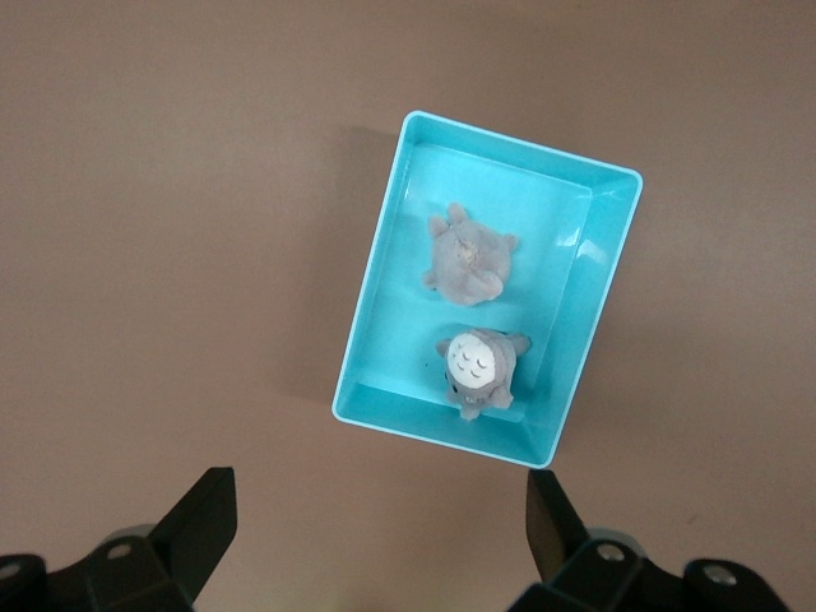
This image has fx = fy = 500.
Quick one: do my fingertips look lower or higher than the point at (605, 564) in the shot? Higher.
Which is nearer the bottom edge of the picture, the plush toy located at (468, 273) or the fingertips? The fingertips.
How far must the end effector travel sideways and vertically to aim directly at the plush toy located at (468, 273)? Right 6.9cm / up 7.1cm.
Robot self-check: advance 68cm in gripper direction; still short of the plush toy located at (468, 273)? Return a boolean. False
